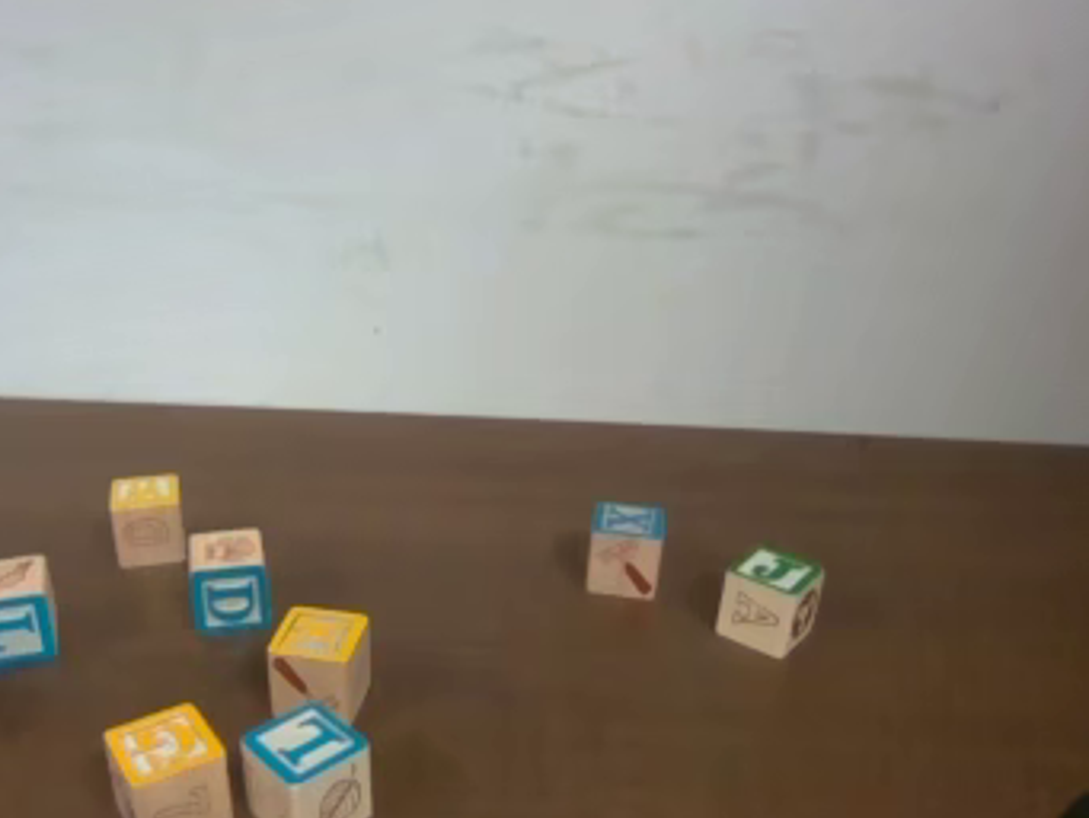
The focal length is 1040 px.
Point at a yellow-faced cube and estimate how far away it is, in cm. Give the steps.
Position in the image: (170, 781)
Edge pixels: (115, 798), (224, 761)
Span in the image = sqrt((224 - 115)**2 + (798 - 761)**2) = 115 px
True span ~ 3.5 cm
Distance = focal length * true span / span in the image = 1040 * 3.5 / 115 = 31.7 cm
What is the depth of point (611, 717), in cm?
39.0
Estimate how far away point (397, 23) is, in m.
0.533
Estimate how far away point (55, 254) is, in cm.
61.0
